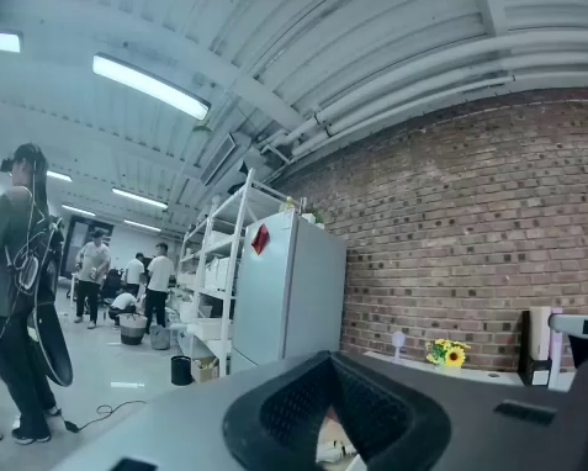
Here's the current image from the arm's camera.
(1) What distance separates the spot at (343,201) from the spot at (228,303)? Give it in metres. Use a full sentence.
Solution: The straight-line distance between the spot at (343,201) and the spot at (228,303) is 1.24 meters.
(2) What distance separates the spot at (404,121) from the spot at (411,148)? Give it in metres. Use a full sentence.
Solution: The straight-line distance between the spot at (404,121) and the spot at (411,148) is 0.34 meters.
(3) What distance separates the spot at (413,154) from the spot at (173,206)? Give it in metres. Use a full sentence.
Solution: The straight-line distance between the spot at (413,154) and the spot at (173,206) is 5.72 meters.
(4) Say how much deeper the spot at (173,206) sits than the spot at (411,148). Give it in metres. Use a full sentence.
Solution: Depth-wise, the spot at (173,206) exceeds the spot at (411,148) by 3.76 meters.
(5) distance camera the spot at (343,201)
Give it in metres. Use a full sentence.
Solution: The distance from the camera to the spot at (343,201) is 1.60 meters.
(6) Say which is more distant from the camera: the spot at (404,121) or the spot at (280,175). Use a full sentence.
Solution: Checking the spot at (404,121) against the spot at (280,175), the farther from the camera turns out to be the spot at (280,175).
